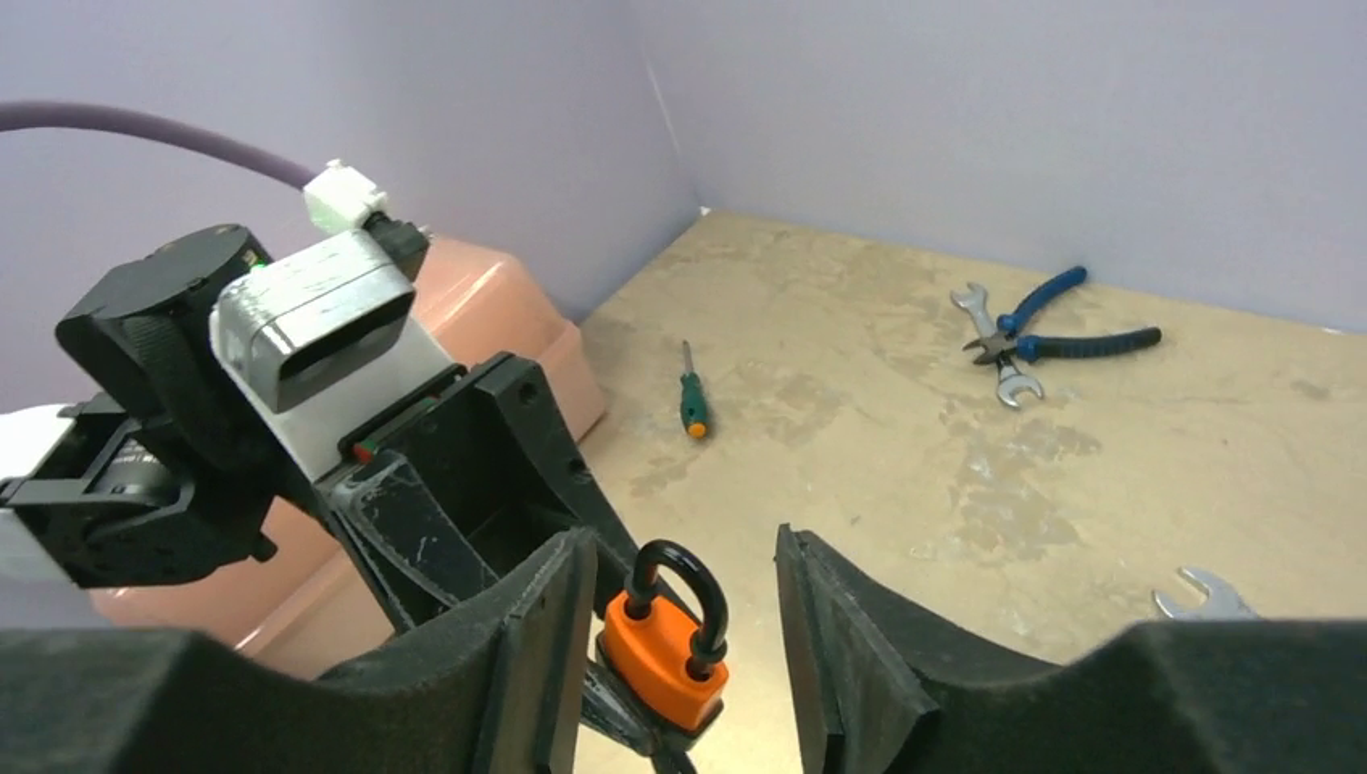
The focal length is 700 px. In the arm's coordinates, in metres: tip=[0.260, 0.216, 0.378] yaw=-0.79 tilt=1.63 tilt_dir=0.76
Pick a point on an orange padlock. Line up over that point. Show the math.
Orange padlock: at (661, 649)
Where the gripper would land: below the picture
Error right in the picture ≈ -0.034 m
Error up in the picture ≈ 0.011 m
Picture right, in the arm's axes = (cos(yaw), sin(yaw)) = (cos(-0.79), sin(-0.79)) = (0.704, -0.710)
Picture up, in the arm's axes = (-sin(yaw), cos(yaw)) = (0.710, 0.704)
Move = error right × picture right + error up × picture up = -0.034 × (0.704, -0.710) + 0.011 × (0.710, 0.704) = (-0.016, 0.032) m
New position = tip + move = (0.260, 0.216) + (-0.016, 0.032) = (0.244, 0.248) m
Length of the move = √((-0.016)² + 0.032²) = 0.036 m
Lined up already (within 0.02 m)? 0.036 ≥ 0.02, so no
